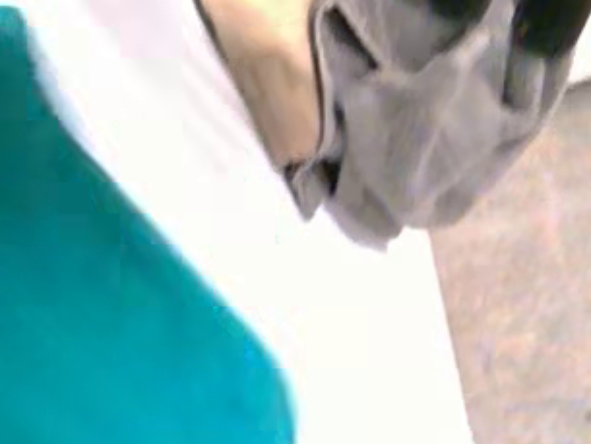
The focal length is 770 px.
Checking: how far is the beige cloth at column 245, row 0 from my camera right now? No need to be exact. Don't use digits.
Three hundred eighty-five millimetres.
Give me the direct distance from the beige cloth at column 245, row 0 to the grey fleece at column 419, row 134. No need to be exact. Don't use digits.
One hundred twenty-six millimetres.
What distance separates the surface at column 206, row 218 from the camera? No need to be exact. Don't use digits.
Three hundred twenty-two millimetres.
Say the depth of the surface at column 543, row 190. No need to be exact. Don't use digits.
Seven hundred ninety-six millimetres.
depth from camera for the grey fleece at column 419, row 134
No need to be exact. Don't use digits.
Four hundred thirty-nine millimetres.
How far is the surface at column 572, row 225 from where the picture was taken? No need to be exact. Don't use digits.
Seven hundred fifty-six millimetres.
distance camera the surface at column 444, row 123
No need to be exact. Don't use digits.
Four hundred forty-two millimetres.
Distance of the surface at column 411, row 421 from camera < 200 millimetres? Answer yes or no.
No.
